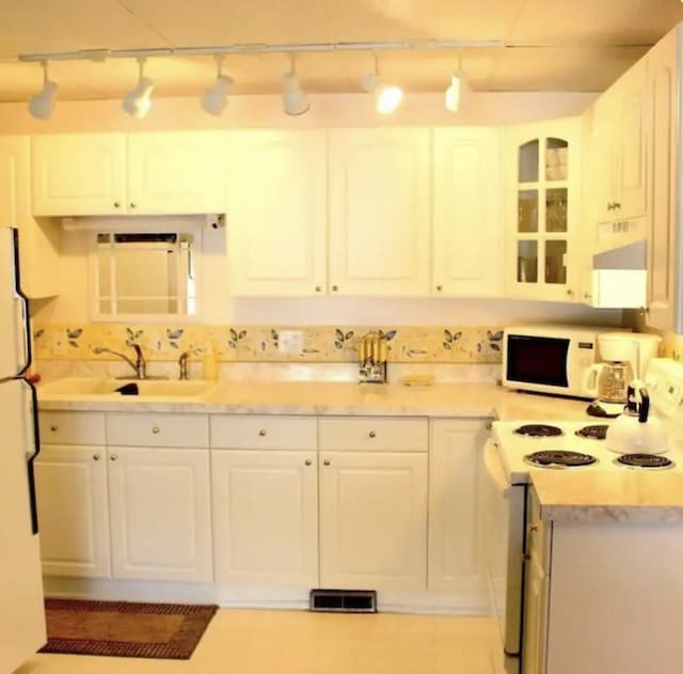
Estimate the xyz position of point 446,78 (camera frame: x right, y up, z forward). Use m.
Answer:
(0.46, 1.13, 3.29)

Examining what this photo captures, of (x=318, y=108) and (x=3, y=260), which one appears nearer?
(x=3, y=260)

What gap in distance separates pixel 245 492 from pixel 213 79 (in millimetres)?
1790

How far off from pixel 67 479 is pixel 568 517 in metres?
2.25

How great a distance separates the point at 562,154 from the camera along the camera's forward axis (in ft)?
10.2

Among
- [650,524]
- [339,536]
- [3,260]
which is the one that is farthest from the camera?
[339,536]

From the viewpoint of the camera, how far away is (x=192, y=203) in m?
3.40

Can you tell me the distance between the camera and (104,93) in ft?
11.7

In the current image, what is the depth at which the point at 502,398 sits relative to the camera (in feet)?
10.6

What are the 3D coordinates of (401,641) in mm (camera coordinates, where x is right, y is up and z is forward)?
(240, -1211, 2998)

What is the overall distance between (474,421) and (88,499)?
169cm

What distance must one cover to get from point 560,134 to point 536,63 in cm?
30

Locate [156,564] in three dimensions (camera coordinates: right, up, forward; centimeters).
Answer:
(-80, -98, 325)

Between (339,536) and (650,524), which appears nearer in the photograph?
(650,524)

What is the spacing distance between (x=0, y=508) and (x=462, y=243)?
6.90ft

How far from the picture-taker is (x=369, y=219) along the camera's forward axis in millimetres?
3332

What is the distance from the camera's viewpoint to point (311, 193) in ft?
11.0

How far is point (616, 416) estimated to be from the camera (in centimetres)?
282

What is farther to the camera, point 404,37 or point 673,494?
point 404,37

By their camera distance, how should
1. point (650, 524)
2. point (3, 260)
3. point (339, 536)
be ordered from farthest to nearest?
point (339, 536) > point (3, 260) > point (650, 524)

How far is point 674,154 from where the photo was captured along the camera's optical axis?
1879mm

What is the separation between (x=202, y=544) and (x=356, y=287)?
51.2 inches

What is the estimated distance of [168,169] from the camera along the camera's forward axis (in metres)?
3.40
